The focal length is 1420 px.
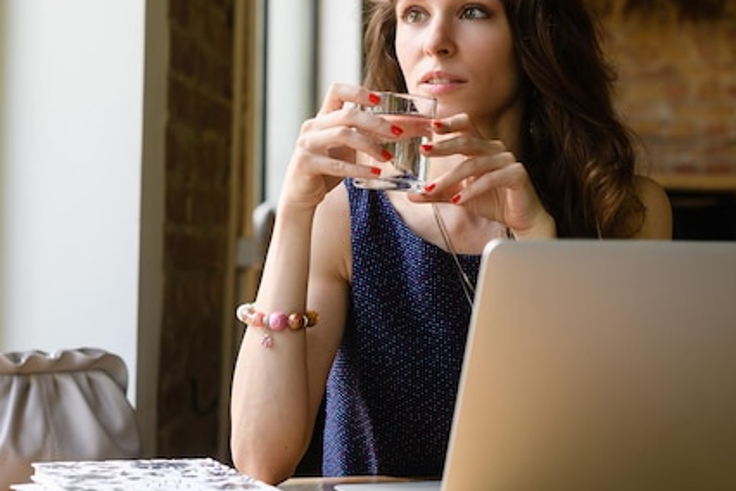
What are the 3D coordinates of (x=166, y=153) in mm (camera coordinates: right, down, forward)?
(-331, -152, 2319)

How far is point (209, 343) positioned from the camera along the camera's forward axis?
280 centimetres

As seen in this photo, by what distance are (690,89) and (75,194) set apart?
4.31 meters

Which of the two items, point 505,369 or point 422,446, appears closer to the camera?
point 505,369

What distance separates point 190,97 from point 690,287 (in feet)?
5.14

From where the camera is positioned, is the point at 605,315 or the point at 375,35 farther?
the point at 375,35

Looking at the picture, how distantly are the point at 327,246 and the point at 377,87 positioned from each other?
260mm

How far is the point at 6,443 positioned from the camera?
168 cm

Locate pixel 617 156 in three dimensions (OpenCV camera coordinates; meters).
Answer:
(0.34, -0.12, 1.96)

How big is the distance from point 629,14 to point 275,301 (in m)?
4.61

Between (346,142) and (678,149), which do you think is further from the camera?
(678,149)

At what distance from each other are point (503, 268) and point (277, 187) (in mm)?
3260

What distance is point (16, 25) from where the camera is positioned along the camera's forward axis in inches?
85.3

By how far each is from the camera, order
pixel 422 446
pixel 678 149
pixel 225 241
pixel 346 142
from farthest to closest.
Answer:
1. pixel 678 149
2. pixel 225 241
3. pixel 422 446
4. pixel 346 142

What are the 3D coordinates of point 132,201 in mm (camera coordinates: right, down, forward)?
(-361, -67, 2161)

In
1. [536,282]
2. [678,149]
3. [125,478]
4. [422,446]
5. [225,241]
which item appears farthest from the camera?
[678,149]

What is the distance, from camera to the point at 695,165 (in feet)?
19.9

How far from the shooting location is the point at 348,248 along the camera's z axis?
1.92 metres

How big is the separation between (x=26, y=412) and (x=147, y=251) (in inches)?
20.8

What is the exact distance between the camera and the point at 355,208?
1.94m

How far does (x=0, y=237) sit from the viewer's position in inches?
86.1

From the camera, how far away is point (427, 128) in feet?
4.66

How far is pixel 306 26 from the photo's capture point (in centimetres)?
479
